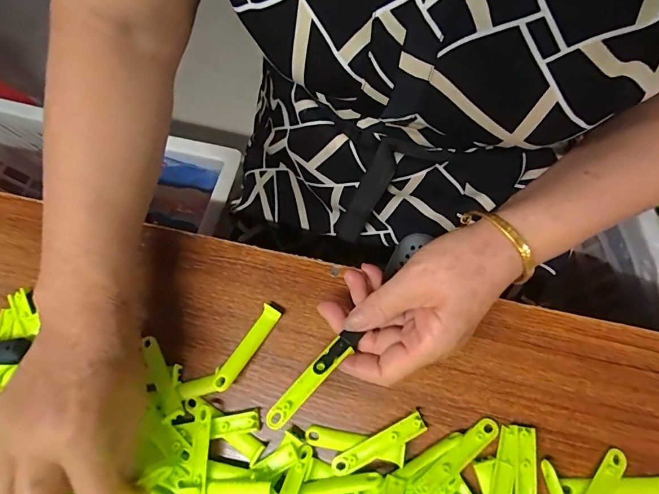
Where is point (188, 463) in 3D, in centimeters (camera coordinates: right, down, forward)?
(-10.7, 16.5, 32.3)

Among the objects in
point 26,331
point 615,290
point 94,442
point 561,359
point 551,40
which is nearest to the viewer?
point 551,40

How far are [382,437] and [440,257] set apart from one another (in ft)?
0.488

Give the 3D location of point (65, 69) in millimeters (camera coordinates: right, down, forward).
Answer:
(-180, -122, 288)

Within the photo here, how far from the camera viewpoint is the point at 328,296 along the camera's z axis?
1.173 ft

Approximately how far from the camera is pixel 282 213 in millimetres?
518

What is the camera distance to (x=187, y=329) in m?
0.363

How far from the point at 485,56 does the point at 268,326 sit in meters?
0.252

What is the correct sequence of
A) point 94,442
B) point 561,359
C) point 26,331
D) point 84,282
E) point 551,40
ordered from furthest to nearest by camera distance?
point 26,331
point 561,359
point 84,282
point 94,442
point 551,40

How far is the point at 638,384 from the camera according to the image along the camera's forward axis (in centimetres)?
31.2

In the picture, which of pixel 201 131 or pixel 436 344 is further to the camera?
pixel 201 131

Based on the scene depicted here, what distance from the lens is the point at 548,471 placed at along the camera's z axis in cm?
30.0

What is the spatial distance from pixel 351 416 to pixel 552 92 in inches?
10.41

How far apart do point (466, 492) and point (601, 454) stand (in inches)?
4.04

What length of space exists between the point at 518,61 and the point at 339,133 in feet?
0.669

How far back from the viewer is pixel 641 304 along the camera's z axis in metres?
0.569

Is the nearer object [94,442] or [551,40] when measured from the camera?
[551,40]

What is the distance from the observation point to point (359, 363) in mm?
298

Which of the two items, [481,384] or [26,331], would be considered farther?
[26,331]

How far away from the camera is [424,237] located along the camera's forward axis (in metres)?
0.324

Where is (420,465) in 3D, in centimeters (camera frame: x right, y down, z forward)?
(6.6, 15.9, 30.6)

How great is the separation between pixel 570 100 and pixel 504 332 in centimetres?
18.1

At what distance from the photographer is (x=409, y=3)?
21.6 centimetres
